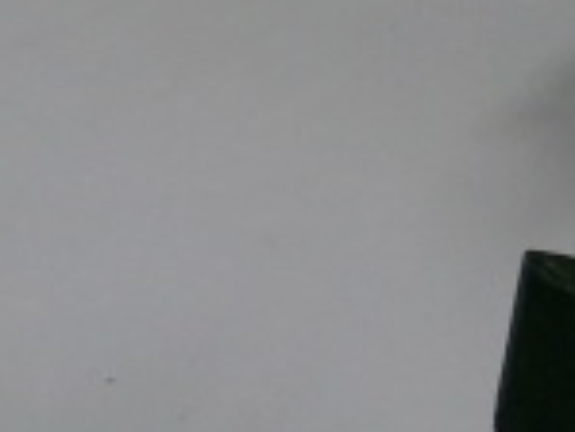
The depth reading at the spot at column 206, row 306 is 25.8 centimetres.
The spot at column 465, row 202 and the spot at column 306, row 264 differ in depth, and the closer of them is the spot at column 306, row 264.
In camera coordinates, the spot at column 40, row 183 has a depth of 28.2 centimetres.
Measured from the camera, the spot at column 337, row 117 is 35.3 centimetres away.
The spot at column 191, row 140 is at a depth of 31.9 centimetres.
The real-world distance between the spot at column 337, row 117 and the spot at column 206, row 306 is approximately 12.4 centimetres.
